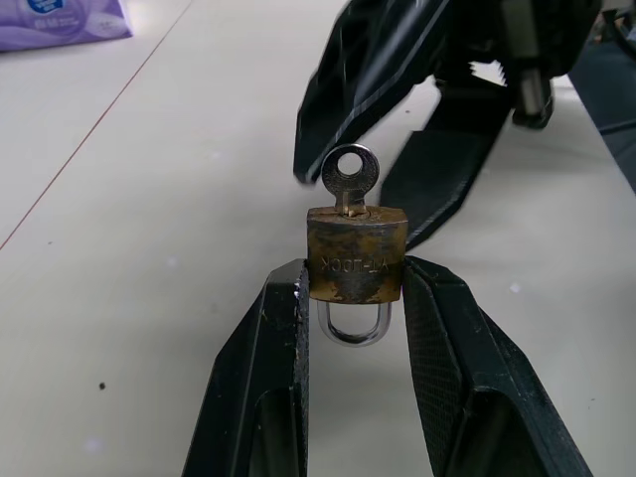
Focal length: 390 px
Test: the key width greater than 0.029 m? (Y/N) N
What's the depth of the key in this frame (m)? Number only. 0.094
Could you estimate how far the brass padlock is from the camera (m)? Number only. 0.093
